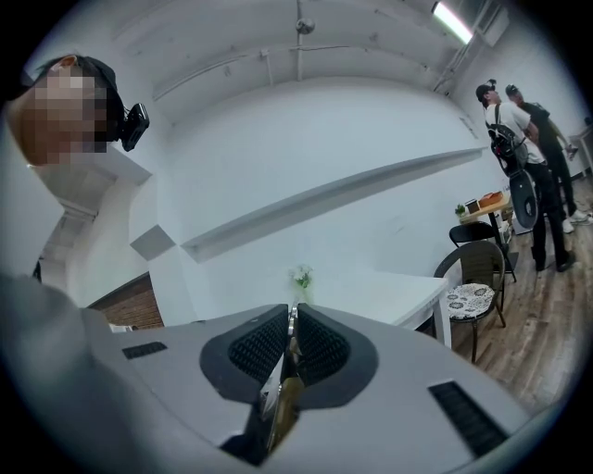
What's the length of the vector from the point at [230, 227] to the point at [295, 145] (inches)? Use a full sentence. The distance of the point at [230, 227] from the point at [295, 145] is about 32.4 in.
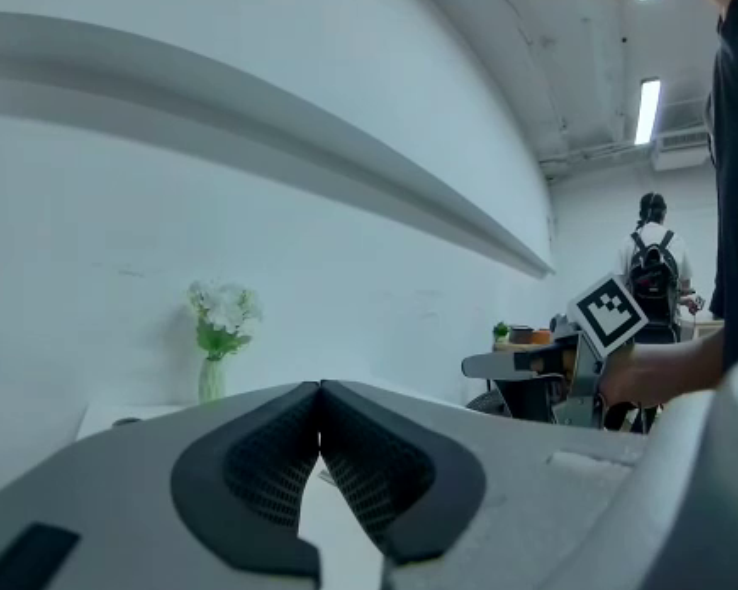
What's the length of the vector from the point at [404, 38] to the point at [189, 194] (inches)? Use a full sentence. The distance of the point at [404, 38] from the point at [189, 194] is about 44.7 in.
